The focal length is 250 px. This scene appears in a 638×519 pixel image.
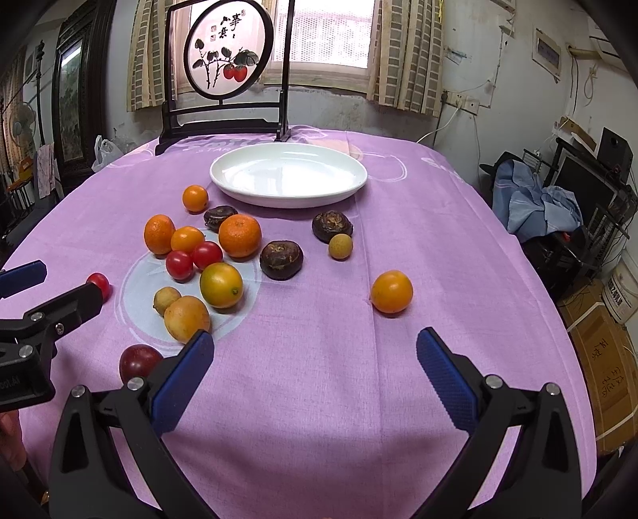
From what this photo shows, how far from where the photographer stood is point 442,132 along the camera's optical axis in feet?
3.28

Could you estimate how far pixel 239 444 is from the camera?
0.385 feet

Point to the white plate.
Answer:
(350, 179)

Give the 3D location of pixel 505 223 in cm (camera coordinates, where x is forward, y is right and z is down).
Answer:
(78.8, 78.8, -15.6)

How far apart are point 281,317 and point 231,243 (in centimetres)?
9.0

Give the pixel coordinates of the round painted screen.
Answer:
(229,50)

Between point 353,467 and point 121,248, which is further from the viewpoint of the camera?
point 121,248

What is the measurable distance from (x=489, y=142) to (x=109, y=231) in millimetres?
1554

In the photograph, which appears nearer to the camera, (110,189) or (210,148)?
(110,189)

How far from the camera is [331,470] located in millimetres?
110

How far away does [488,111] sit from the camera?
2.867ft

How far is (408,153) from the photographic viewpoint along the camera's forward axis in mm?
538

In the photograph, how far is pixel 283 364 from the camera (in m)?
0.17

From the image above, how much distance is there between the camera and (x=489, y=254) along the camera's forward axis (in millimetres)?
284

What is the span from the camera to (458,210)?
0.36 metres

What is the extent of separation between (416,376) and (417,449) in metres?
0.06

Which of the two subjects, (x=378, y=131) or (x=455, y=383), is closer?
(x=455, y=383)

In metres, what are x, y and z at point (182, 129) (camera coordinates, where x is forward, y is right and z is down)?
(0.546, -0.377, -0.371)

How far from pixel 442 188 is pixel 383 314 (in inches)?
13.32
